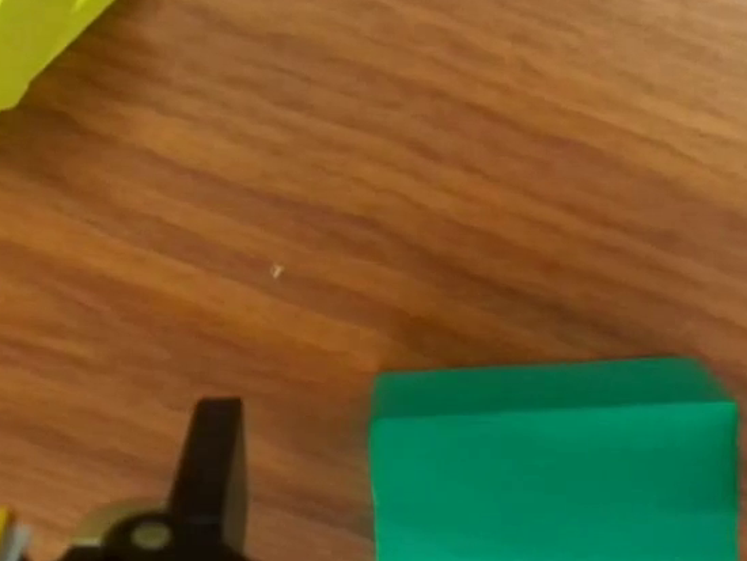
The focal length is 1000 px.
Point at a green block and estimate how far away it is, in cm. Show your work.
Pixel: (550, 469)
Edge pixels: (371, 472), (736, 461)
Span in pixels = √((736 - 371)² + (472 - 461)²) = 365 px
Real span ≈ 5.5 cm
Depth = focal length · real span / span in pixels = 1000 · 5.5 / 365 = 15.1 cm
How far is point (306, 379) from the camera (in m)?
0.194
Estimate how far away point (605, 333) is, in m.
0.187
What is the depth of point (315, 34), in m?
0.181
